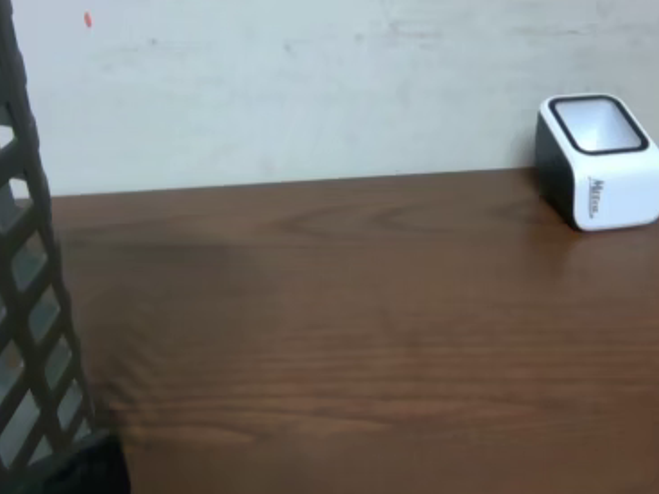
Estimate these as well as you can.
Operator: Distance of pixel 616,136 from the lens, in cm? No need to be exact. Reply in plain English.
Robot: From where the picture was taken, pixel 616,136 is about 48 cm away.
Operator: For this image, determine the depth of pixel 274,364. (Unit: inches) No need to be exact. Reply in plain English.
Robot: Seen from the camera, pixel 274,364 lies at a depth of 14 in.
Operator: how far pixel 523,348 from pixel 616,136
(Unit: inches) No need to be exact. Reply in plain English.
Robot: The straight-line distance between pixel 523,348 and pixel 616,136 is 9 in.
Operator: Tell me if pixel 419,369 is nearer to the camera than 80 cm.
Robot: yes
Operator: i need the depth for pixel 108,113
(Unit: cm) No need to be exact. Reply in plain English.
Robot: Along the camera's viewing axis, pixel 108,113 is 59 cm out.
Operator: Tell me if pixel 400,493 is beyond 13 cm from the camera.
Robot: yes
